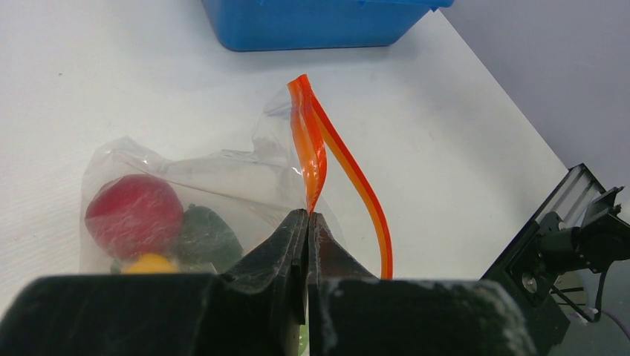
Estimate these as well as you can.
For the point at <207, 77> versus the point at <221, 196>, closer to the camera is the point at <221, 196>.
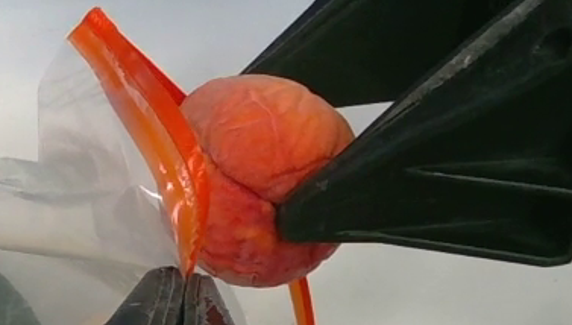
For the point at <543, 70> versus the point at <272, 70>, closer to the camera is the point at <543, 70>.
